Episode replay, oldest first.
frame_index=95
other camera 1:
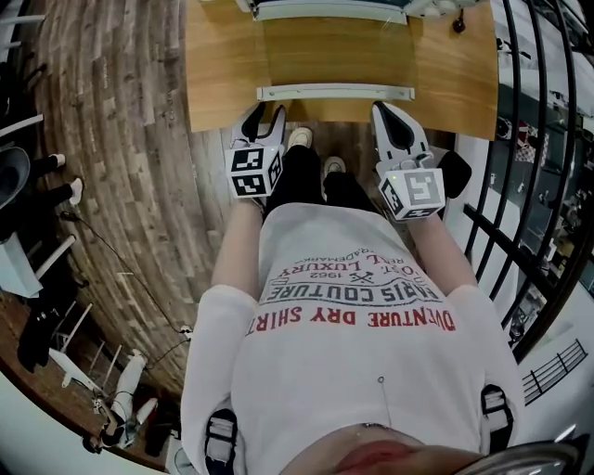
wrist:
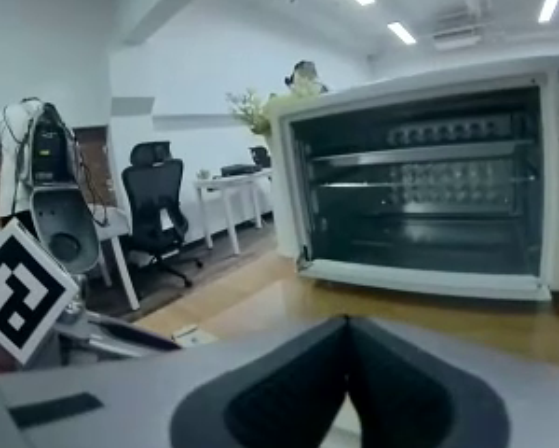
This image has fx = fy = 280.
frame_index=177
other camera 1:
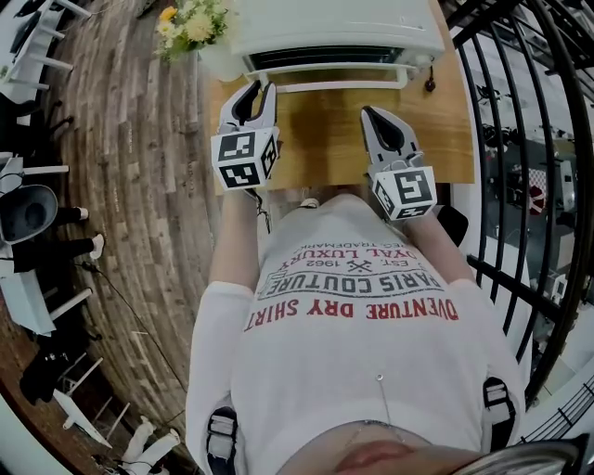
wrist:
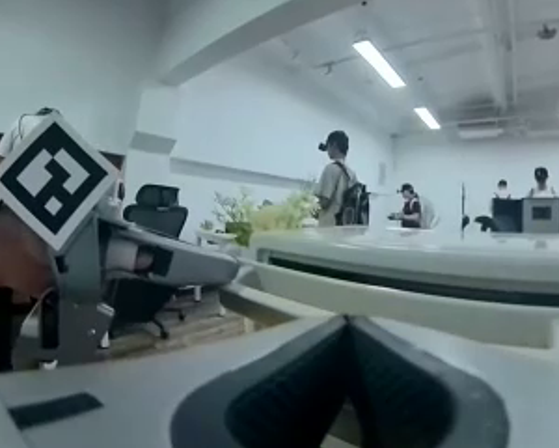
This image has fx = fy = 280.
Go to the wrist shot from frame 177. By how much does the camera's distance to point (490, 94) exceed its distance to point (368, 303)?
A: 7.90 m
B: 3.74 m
B

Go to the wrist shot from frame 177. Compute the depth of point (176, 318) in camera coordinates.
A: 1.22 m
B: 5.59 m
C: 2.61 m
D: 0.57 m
C

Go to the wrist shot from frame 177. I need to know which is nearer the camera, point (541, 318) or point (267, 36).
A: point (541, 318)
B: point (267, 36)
A

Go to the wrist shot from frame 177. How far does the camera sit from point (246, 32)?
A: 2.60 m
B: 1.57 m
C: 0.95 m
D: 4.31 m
B

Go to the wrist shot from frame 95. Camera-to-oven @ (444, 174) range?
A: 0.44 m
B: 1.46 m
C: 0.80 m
A

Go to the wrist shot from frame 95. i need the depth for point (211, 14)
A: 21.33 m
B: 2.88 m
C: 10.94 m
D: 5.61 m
B

